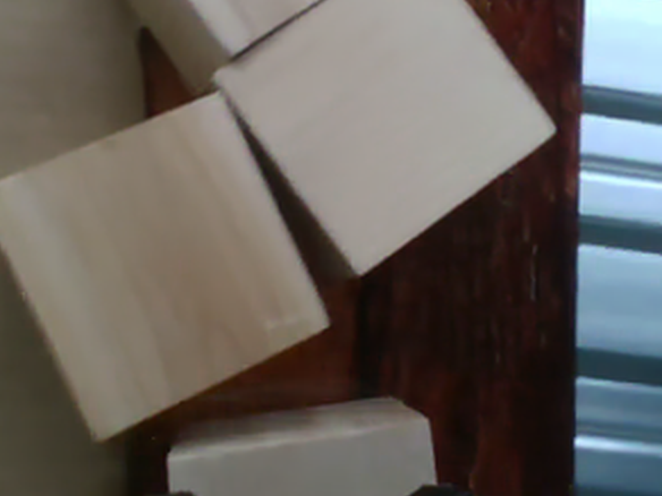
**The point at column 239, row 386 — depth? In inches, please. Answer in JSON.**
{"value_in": 11.4}

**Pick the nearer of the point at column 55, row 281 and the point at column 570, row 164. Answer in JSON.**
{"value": "point at column 55, row 281"}

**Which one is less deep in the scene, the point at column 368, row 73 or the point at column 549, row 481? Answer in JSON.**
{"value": "point at column 368, row 73"}

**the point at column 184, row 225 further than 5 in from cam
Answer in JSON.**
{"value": true}

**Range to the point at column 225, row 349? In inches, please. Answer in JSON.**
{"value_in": 9.0}

